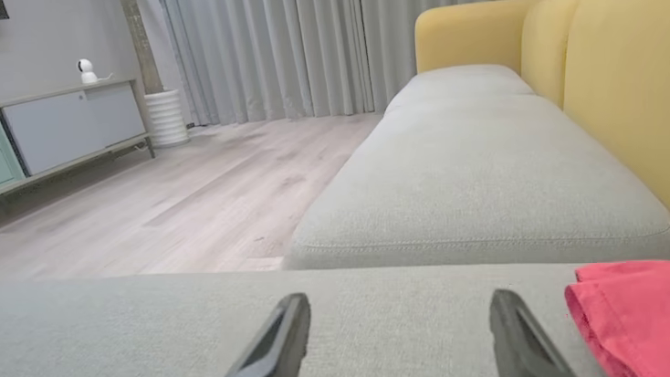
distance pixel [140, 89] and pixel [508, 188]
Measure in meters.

3.040 meters

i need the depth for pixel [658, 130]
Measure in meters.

0.697 meters

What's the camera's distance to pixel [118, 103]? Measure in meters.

2.946 meters

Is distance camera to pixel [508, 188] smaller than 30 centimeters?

no

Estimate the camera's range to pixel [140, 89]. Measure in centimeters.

321.9 centimeters

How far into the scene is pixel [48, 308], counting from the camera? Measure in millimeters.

476 millimeters

